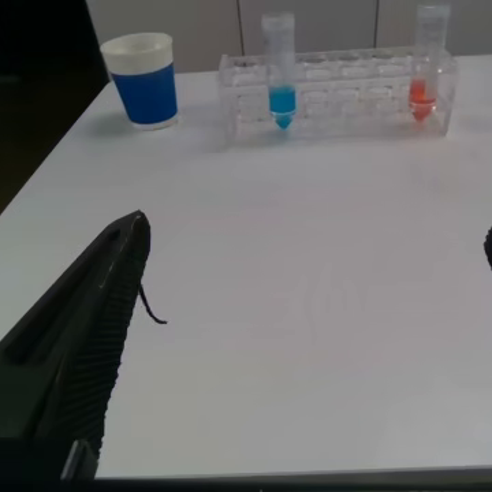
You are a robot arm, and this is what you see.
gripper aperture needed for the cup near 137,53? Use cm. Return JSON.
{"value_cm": 6}

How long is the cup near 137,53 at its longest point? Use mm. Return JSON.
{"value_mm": 105}

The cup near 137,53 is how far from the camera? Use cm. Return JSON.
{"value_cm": 45}

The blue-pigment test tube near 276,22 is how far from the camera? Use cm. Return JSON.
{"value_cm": 41}

